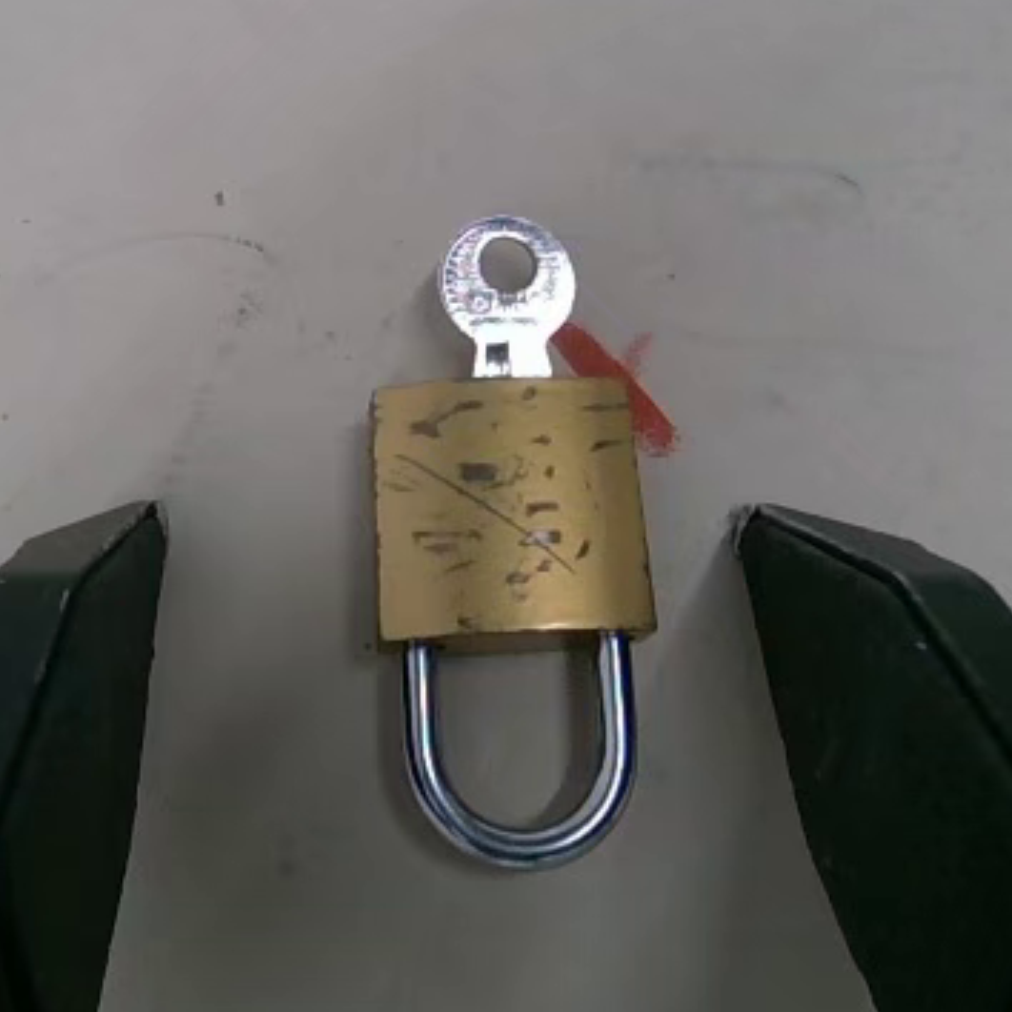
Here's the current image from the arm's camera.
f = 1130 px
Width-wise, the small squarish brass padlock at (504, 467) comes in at 22 mm.
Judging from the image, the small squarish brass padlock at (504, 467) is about 59 mm long.
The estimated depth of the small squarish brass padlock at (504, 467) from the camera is 94 mm.
